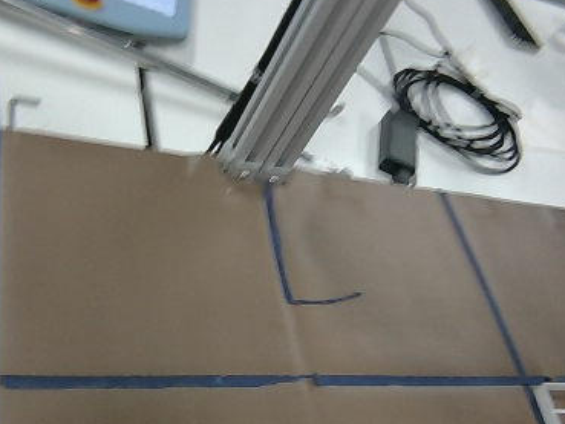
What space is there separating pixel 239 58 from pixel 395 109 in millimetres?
243

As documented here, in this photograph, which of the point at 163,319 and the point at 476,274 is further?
the point at 476,274

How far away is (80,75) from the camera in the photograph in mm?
793

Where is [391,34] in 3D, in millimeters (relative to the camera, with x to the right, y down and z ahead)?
(178, -290, 1166)

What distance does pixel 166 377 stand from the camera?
0.533 m

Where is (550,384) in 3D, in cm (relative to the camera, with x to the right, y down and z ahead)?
(26.4, 17.0, 69.5)

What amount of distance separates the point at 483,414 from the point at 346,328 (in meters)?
0.148

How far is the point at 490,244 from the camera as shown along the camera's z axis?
803 mm

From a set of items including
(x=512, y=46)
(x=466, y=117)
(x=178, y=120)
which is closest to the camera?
(x=178, y=120)

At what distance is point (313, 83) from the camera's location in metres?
0.598

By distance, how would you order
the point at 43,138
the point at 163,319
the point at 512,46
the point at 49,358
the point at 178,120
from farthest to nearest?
the point at 512,46 > the point at 178,120 > the point at 43,138 > the point at 163,319 > the point at 49,358

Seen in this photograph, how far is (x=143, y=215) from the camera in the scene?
0.616 meters

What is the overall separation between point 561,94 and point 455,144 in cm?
39.5

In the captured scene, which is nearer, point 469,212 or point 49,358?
point 49,358

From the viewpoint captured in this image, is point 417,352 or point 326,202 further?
point 326,202

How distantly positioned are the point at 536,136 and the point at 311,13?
2.383 ft

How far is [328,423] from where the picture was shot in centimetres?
56.8

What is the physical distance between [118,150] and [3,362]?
0.753 feet

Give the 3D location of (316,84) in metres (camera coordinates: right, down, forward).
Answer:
(0.028, -0.107, 0.601)

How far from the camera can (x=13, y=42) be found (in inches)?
30.68

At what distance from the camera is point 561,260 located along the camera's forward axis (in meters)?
0.841

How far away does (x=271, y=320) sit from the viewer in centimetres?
60.6

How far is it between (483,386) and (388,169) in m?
0.338
